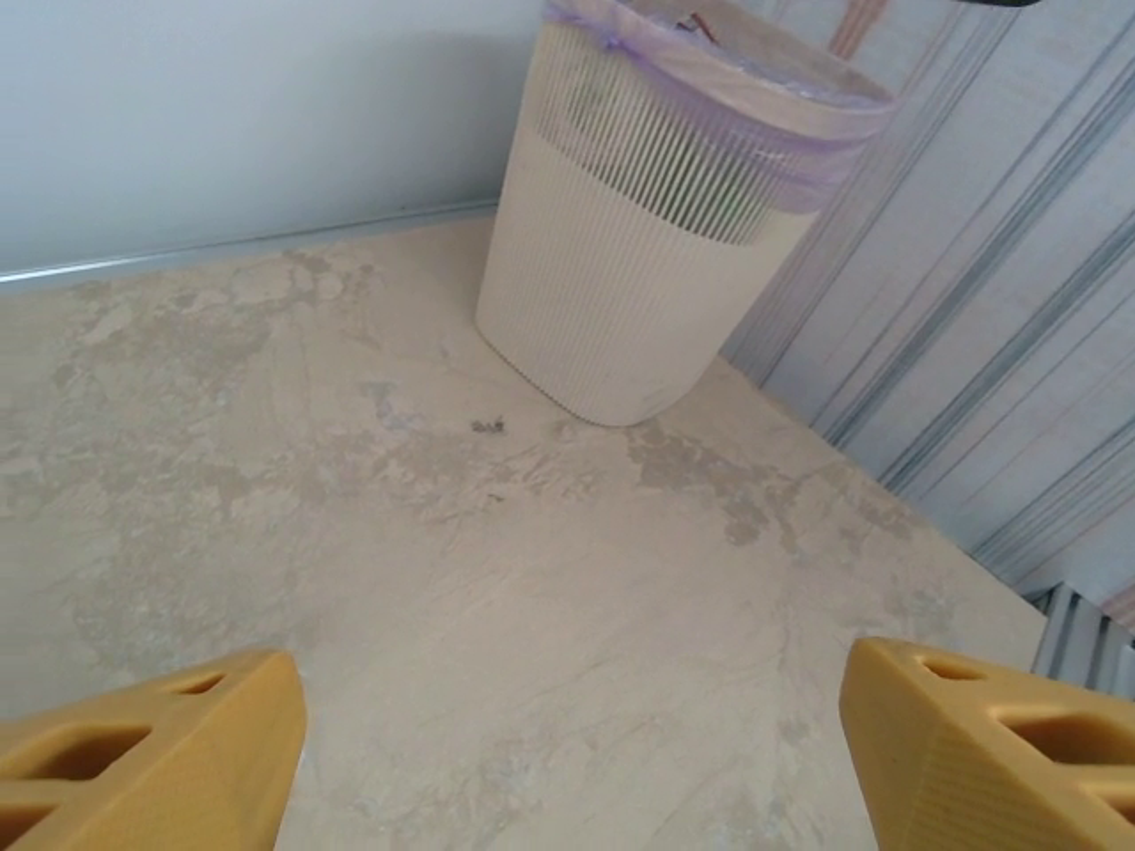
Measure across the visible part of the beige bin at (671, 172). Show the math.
Real size ≈ 23.1 cm
Edge pixels: (524, 103), (769, 281)
Apparent size = √((769 − 524)² + (281 − 103)²) = 303 px
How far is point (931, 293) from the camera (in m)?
0.669
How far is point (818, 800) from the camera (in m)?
0.420
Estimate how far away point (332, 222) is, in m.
0.786
